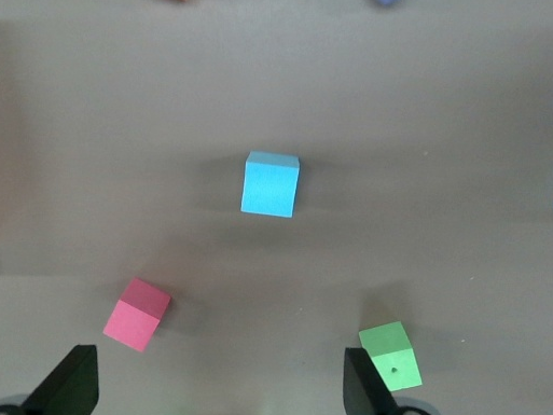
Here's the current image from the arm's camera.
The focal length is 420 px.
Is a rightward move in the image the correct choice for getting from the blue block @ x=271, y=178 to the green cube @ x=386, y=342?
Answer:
Yes
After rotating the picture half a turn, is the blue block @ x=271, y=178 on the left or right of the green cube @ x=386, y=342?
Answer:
Right
